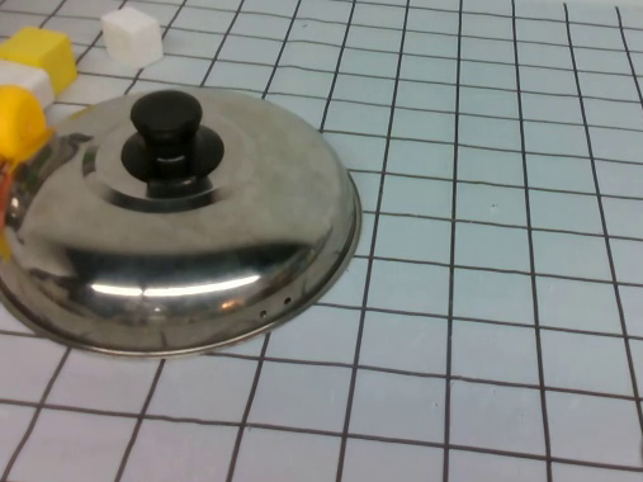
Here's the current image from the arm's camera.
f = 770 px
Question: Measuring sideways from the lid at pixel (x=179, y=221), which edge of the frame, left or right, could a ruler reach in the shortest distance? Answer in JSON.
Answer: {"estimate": "left"}

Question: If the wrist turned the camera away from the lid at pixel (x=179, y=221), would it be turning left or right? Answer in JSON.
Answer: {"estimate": "right"}

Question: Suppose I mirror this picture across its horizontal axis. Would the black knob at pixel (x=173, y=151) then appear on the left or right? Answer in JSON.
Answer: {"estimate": "left"}

